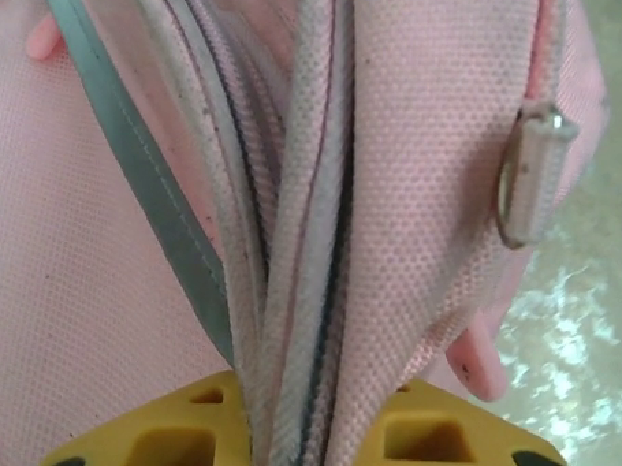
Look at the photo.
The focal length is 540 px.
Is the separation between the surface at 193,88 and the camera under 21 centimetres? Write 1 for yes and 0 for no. 1
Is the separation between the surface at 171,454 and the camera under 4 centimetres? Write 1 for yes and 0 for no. 0
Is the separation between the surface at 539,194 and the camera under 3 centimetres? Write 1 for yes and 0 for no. 0
